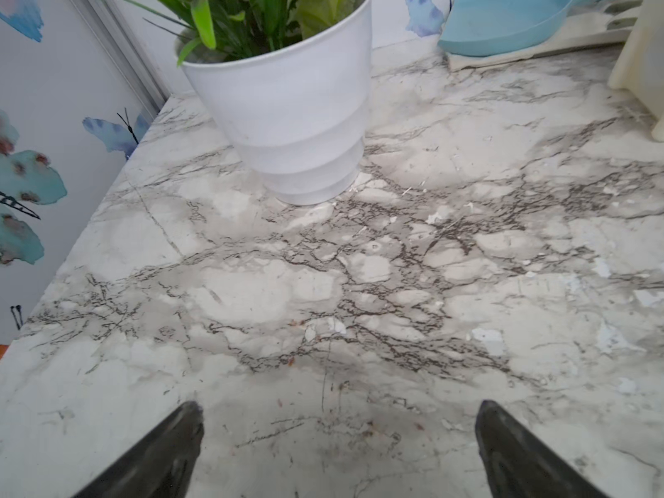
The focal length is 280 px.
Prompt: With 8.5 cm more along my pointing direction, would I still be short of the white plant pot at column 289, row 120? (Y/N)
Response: Y.

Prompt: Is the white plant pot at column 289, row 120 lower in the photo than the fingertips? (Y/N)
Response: N.

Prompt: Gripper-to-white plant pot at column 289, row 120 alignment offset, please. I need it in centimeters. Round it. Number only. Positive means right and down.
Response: [-3, -8]

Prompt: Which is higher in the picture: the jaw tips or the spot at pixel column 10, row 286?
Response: The spot at pixel column 10, row 286.

